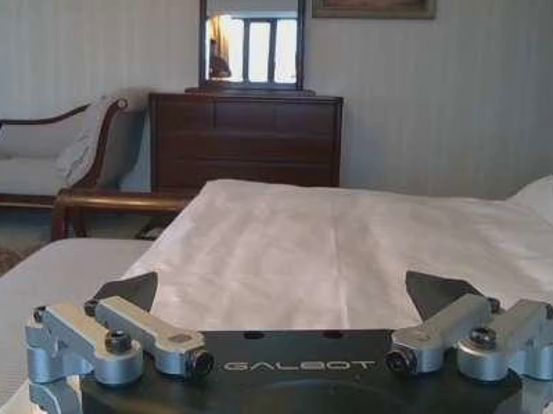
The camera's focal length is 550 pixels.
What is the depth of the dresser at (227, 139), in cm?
330.6
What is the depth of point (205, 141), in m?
3.294
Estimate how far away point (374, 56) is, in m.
3.611
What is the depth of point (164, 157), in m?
3.322
